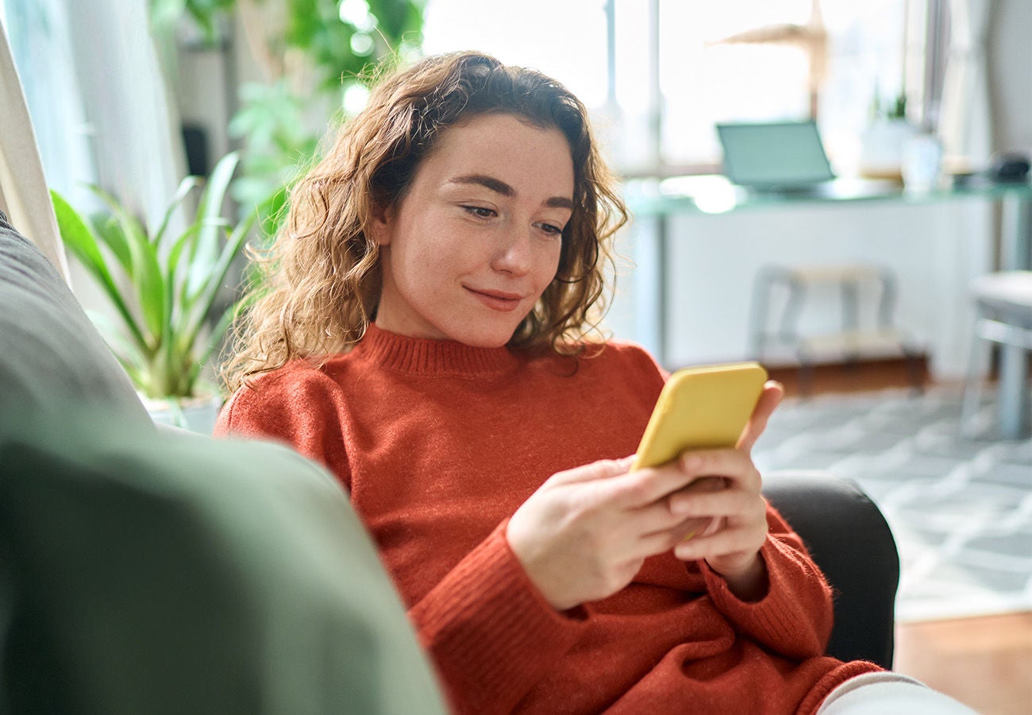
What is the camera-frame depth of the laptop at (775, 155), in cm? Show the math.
Opposite edges: (722, 161), (827, 157)
Physical span parallel to the image plane ~ 35.2 cm
Apparent span = sqrt((827 - 722)**2 + (161 - 157)**2) = 105 px
Focal length ~ 960 px
Distance = focal length * physical span / apparent span = 960 * 35.2 / 105 = 321.8 cm
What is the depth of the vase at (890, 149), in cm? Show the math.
Opposite edges: (887, 118), (887, 179)
Physical span parallel to the image plane ~ 23.3 cm
Apparent span = 179 - 118 = 61 px
Distance = focal length * physical span / apparent span = 960 * 23.3 / 61 = 366.7 cm
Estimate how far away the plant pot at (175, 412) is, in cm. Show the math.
Opposite edges: (142, 402), (221, 403)
Physical span parallel to the image plane ~ 13.3 cm
Apparent span = sqrt((221 - 142)**2 + (403 - 402)**2) = 79 px
Distance = focal length * physical span / apparent span = 960 * 13.3 / 79 = 161.6 cm
